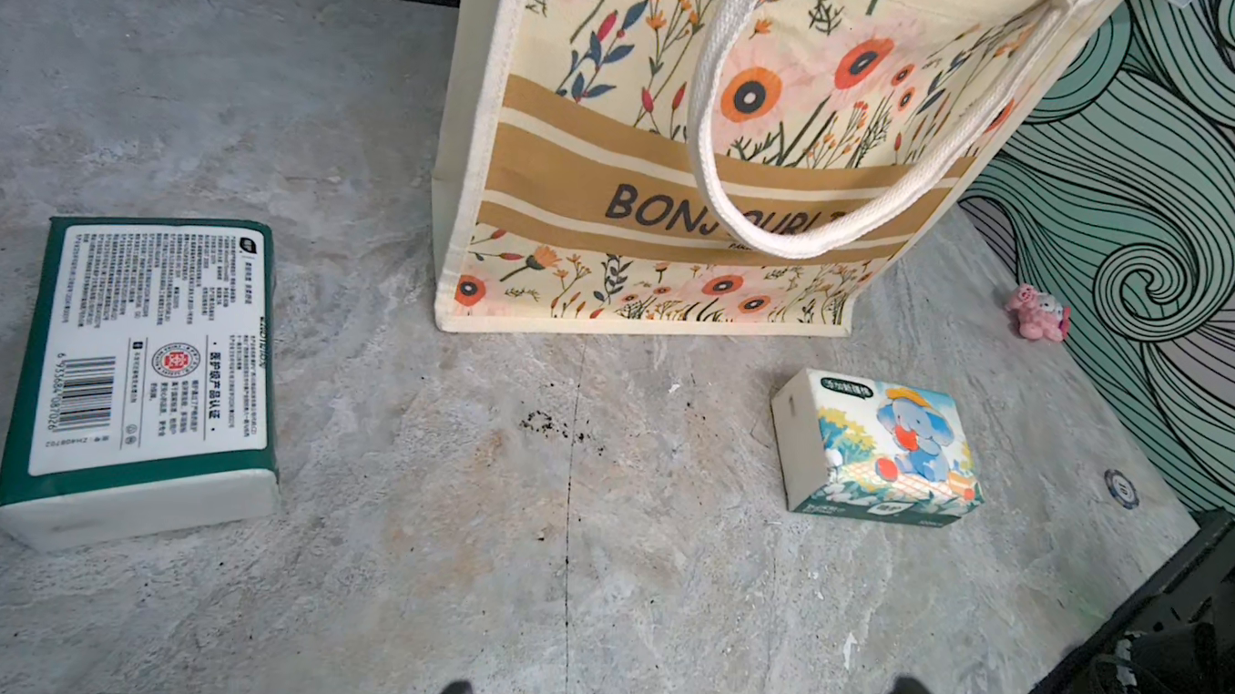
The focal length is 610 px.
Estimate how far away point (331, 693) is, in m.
0.289
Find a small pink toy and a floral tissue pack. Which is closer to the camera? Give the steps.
Small pink toy: at (1043, 316), depth ~ 68.9 cm
Floral tissue pack: at (872, 444), depth ~ 43.1 cm
Compare the depths: 43.1 < 68.9
Closer: floral tissue pack
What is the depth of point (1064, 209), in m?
0.785
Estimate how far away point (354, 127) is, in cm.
46.8
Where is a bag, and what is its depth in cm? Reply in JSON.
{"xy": [745, 69], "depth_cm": 29.2}
